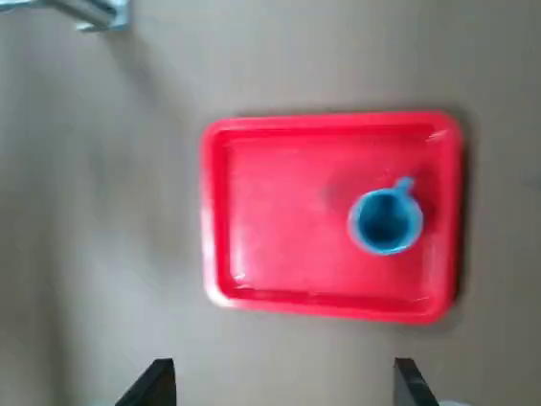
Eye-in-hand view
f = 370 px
- To extend this photo's scene beyond the blue cup, continuing away from the gripper, should I add canvas on the left or right edge?
- Right.
- Which side should I shove the blue cup from, right or left, so it slides out of the frame across the closer side edge?
- Left.
